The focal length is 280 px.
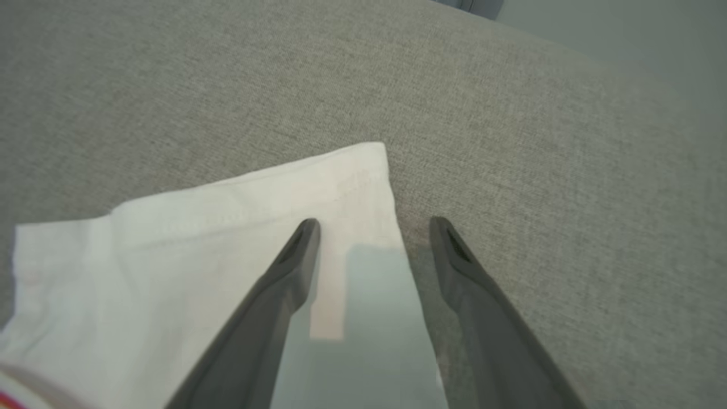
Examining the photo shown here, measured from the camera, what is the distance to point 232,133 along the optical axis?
0.11 m

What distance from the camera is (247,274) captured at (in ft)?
0.33

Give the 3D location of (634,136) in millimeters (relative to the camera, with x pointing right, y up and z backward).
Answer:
(119, 29, -118)

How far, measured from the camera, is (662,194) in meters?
0.11

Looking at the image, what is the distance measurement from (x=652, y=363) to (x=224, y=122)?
0.615 feet

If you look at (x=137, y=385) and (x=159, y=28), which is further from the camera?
(x=159, y=28)

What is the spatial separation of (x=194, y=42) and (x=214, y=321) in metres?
0.13

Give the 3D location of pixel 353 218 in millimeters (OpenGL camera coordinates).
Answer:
(-3, -6, -108)

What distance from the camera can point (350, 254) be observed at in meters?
0.10

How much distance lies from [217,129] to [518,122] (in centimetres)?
12.9

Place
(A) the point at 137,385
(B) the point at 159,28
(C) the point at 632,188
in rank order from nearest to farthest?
(A) the point at 137,385 → (C) the point at 632,188 → (B) the point at 159,28

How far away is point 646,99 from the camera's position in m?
0.12

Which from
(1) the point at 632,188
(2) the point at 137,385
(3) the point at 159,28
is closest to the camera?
(2) the point at 137,385

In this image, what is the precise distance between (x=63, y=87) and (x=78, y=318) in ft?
0.35

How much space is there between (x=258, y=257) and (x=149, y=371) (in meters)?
0.05

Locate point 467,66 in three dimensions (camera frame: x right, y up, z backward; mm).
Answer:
(49, 64, -129)

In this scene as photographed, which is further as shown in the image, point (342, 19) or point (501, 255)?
point (342, 19)

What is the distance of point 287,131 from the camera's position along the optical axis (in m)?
0.11

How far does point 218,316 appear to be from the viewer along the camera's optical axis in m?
0.10

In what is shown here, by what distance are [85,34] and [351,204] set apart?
16.2 cm

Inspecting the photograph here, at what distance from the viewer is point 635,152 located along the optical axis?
0.12 m

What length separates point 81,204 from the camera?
0.11 meters

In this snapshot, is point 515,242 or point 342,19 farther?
point 342,19
